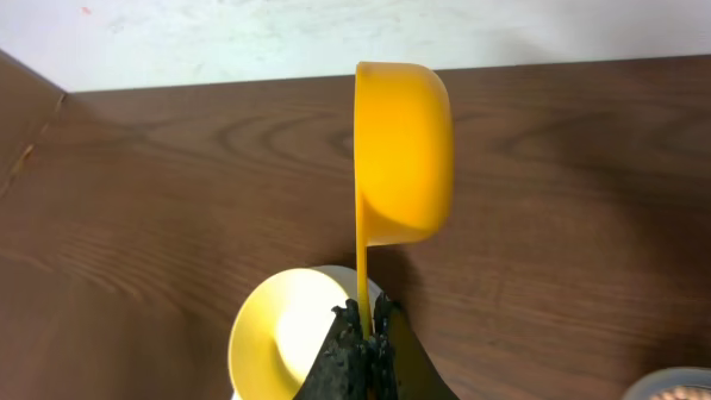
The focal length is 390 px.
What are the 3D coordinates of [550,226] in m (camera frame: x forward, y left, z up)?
(0.344, -0.175, -0.024)

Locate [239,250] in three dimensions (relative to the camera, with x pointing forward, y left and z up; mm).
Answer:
(470, 140, -61)

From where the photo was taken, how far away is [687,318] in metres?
0.280

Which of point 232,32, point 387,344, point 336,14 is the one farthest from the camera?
point 232,32

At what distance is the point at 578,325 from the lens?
0.998 feet

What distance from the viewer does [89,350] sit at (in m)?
0.498

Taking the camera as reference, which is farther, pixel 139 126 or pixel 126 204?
pixel 139 126

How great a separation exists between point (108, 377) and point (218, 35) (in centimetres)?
45.8

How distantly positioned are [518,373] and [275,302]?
21.1cm

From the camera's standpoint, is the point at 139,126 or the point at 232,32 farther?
the point at 139,126

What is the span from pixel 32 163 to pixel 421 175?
94.8 cm

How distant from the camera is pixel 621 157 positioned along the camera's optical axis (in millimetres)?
345

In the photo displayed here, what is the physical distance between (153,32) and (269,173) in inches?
11.12

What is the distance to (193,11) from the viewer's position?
1.617 ft

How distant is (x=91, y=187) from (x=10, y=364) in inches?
11.01

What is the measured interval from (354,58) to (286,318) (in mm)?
326

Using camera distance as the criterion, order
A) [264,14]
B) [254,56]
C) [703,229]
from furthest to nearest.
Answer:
1. [254,56]
2. [264,14]
3. [703,229]

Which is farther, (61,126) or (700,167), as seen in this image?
(61,126)

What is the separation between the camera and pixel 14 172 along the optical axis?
78.4 cm

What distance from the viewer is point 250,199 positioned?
1.634 feet

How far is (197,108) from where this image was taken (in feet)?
2.068

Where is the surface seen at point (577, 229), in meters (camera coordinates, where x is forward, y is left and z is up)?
(0.334, -0.194, -0.026)

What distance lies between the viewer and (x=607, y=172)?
0.344m
